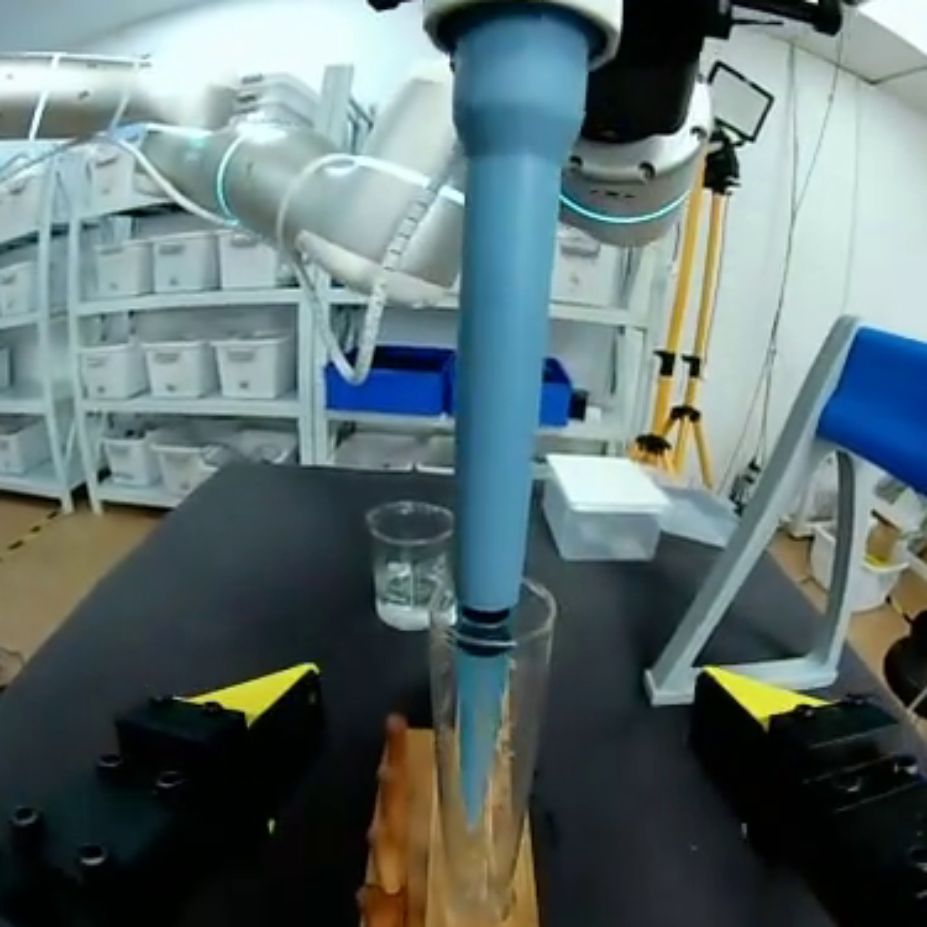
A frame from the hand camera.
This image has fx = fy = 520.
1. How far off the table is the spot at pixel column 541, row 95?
~11.2 in
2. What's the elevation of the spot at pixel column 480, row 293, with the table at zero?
~10.1 in
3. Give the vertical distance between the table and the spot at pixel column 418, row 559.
~2.6 in
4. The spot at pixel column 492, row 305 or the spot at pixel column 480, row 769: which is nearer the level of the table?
the spot at pixel column 480, row 769
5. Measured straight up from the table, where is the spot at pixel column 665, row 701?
~0.0 in
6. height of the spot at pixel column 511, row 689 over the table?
~7.8 in
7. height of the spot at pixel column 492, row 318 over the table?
~10.0 in
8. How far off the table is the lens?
~10.2 in
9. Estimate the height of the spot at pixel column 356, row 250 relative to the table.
~10.6 in
